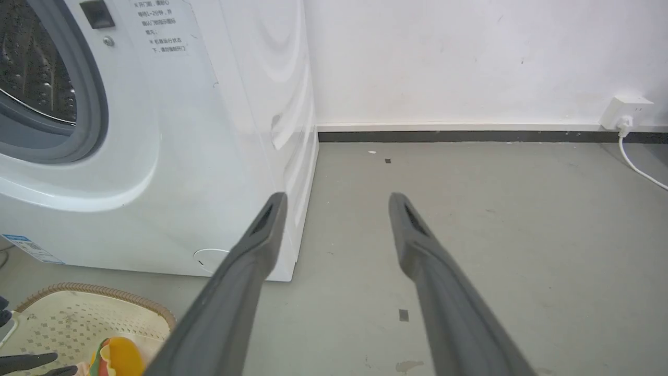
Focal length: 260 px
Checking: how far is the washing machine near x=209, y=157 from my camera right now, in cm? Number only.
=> 28.7
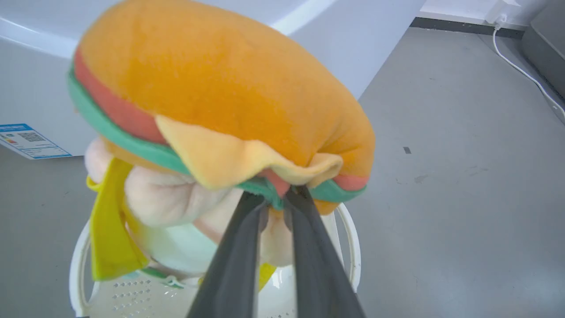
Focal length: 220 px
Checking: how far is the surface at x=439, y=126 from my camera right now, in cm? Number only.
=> 62.2
